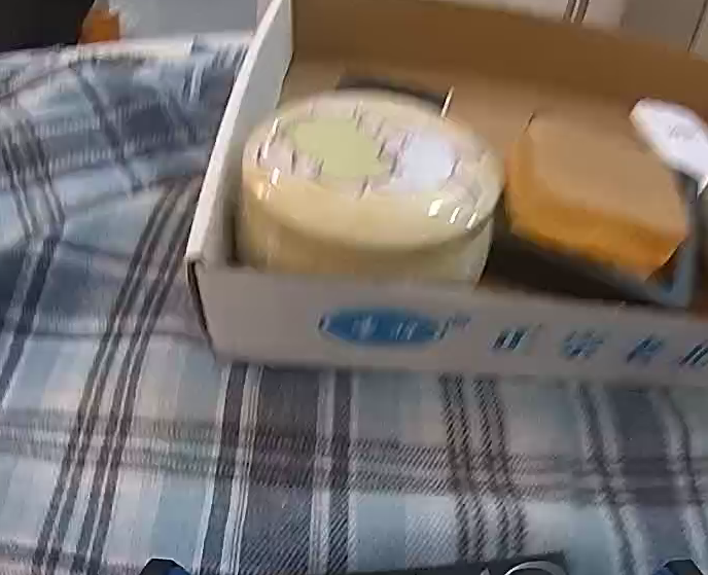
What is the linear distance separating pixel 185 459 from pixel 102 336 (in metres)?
0.052

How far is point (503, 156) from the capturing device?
0.251 meters

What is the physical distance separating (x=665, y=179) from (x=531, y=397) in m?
0.091

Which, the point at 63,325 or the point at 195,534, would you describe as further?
the point at 63,325

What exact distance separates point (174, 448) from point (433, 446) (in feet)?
0.224

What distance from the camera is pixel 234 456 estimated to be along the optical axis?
0.156 m

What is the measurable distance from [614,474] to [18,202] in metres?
0.220

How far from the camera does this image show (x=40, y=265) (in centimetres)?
18.7

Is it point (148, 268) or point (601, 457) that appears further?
point (148, 268)

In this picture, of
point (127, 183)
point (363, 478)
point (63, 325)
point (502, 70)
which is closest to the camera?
point (363, 478)

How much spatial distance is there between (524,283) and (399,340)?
5.8 centimetres

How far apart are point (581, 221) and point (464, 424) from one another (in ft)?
0.232

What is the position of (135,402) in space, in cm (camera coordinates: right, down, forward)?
(-6.1, 3.0, 16.6)

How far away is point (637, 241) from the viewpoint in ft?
0.603

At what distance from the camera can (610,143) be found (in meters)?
0.195

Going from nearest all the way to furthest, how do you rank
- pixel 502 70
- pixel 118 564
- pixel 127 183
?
pixel 118 564 → pixel 127 183 → pixel 502 70

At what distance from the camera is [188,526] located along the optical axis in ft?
0.464

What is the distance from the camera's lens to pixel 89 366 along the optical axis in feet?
0.571

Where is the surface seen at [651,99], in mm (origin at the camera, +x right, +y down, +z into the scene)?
(150, -103, 294)

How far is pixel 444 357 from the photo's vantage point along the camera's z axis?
16.9cm

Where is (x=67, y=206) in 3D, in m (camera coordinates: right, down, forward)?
(-0.103, -0.032, 0.212)

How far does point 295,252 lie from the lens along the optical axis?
152mm

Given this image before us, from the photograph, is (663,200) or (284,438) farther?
(663,200)
